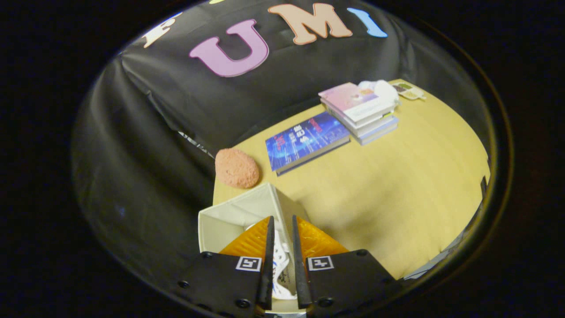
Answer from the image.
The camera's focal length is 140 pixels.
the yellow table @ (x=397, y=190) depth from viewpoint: 0.272 m.
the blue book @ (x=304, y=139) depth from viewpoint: 0.450 m.
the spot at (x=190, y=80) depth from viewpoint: 0.422 m.
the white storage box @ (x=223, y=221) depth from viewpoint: 0.302 m.
